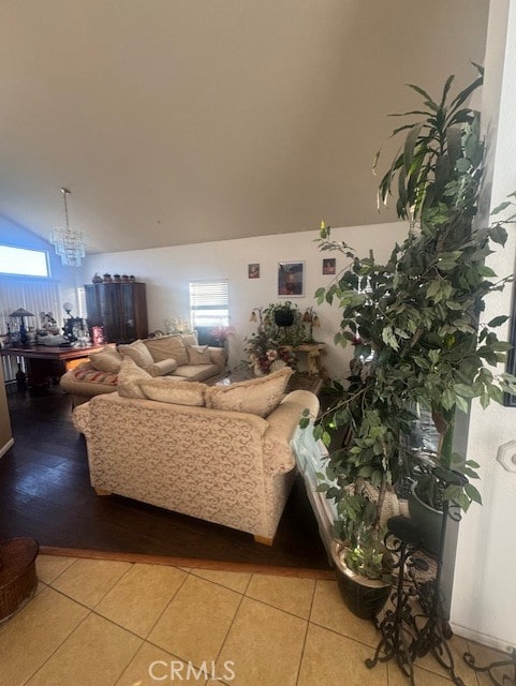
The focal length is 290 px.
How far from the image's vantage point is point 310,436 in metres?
2.06

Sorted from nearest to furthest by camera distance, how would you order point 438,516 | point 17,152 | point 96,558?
point 438,516
point 96,558
point 17,152

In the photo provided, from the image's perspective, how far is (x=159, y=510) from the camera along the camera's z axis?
1.95 m

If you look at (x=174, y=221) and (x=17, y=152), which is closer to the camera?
(x=17, y=152)

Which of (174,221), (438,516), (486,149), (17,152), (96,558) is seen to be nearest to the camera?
(486,149)

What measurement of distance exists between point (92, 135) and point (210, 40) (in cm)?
179

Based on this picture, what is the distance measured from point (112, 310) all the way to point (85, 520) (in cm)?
455

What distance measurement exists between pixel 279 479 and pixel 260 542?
394 millimetres

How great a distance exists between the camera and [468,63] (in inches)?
77.2

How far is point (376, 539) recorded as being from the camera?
1.15 meters

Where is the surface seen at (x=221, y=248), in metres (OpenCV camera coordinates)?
(-0.66, -1.73, 5.20)

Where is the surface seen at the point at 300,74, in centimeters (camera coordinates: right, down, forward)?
(34, -213, 226)

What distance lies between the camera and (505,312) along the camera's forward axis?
99 cm

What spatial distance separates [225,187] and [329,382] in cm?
346

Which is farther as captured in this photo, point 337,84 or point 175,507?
point 337,84

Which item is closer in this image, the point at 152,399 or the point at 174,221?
the point at 152,399

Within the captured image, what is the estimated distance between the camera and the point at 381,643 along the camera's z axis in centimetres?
111

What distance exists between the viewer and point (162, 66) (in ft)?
7.60

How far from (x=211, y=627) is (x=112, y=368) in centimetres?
258

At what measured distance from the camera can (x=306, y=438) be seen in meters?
1.98

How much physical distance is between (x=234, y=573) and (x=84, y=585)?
75cm

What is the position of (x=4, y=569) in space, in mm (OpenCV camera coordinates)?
(-1150, 1031, 1297)

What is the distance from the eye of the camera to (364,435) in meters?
1.00
